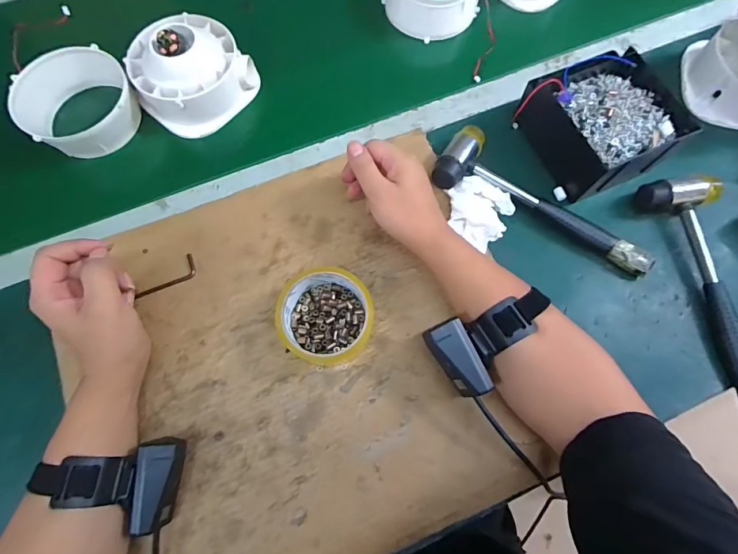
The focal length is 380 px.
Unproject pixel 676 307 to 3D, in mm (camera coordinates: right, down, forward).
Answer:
(330, 33, 408)

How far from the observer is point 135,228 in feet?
1.385

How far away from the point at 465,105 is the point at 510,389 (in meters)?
0.352

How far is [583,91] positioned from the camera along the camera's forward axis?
0.415 metres

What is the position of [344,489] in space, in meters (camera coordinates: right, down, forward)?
(-0.022, 0.192, 0.343)

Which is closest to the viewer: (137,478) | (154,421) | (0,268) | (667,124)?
(137,478)

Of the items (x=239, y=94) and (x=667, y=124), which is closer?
(x=667, y=124)

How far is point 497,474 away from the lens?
1.137 ft

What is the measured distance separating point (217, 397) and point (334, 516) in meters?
0.156

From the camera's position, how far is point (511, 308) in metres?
0.329

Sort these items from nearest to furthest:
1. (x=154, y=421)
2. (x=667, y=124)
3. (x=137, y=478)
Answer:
(x=137, y=478)
(x=154, y=421)
(x=667, y=124)

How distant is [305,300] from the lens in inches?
15.55

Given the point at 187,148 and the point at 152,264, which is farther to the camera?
the point at 187,148

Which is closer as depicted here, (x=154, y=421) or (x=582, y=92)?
(x=154, y=421)

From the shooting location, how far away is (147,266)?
401 millimetres

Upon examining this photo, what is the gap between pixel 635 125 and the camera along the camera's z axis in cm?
40.2

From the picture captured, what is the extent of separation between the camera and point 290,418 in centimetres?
36.5

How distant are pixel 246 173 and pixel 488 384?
0.353m

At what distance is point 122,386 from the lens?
0.331m

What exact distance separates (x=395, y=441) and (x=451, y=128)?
370 millimetres

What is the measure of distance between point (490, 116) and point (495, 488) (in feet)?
1.377

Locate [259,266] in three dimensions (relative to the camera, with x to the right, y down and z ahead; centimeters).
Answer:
(-11.8, -1.1, 41.2)

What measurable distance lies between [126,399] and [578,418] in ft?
1.258
